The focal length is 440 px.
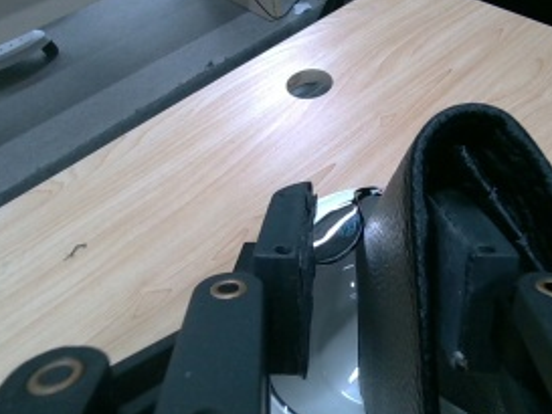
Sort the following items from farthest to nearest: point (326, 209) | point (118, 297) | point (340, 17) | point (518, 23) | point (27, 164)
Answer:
point (27, 164) > point (340, 17) > point (518, 23) > point (118, 297) > point (326, 209)

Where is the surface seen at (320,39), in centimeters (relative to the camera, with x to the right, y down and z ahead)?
(5.3, -19.7, 50.6)

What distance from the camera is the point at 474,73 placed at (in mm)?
427

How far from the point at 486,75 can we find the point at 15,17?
1.199 meters

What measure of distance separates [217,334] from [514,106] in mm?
419

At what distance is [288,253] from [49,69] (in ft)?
6.049

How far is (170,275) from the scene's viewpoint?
34.8 cm

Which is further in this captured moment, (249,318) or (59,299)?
(59,299)

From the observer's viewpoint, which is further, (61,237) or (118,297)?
(61,237)

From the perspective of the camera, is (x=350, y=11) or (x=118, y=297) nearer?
(x=118, y=297)

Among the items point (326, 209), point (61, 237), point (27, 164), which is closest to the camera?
point (326, 209)

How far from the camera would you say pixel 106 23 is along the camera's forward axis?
1.807 meters

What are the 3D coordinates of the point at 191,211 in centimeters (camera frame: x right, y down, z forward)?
(-7.1, 0.3, 38.4)

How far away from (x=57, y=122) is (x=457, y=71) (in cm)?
135.9

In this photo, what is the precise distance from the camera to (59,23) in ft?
6.107

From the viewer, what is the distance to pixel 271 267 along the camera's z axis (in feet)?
0.259

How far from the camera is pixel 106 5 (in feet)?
6.241

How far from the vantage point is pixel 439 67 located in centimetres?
44.2

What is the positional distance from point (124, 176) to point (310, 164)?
173 millimetres

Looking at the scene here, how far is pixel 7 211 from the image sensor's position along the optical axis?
1.374 feet

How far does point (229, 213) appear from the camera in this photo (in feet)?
1.228

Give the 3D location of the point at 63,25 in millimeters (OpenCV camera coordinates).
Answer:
(-851, -737, 1841)

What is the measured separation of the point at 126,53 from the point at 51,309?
4.899 feet
